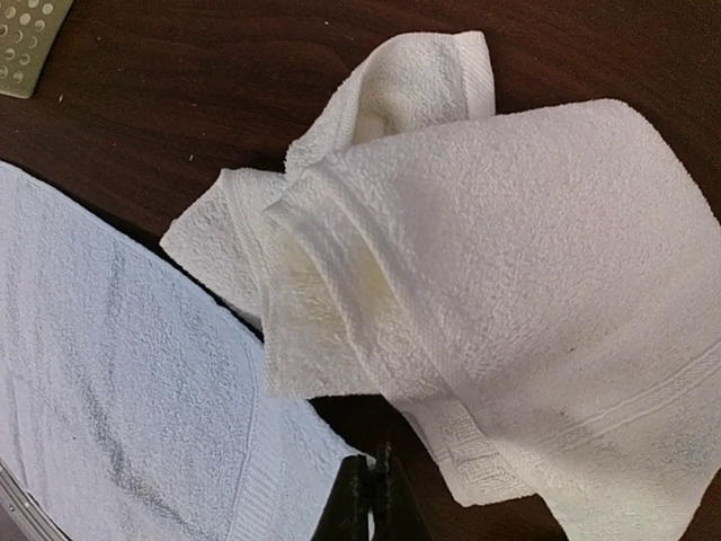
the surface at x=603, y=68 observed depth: 12.4 centimetres
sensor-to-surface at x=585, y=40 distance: 12.5 centimetres
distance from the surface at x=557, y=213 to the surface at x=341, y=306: 7.0 centimetres
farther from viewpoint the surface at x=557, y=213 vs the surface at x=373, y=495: the surface at x=557, y=213
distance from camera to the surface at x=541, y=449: 10.7 centimetres
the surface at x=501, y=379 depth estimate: 10.6 centimetres
